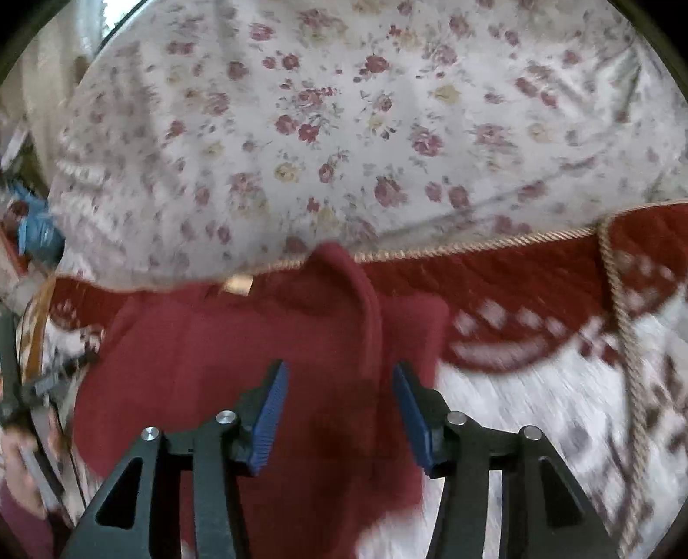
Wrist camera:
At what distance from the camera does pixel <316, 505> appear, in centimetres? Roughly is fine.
about 11 centimetres
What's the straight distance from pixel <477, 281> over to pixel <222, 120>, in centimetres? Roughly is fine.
about 32 centimetres
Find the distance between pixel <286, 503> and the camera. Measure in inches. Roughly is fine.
about 4 inches
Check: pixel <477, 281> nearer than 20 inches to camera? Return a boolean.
true
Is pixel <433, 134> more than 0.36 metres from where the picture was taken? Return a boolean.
false
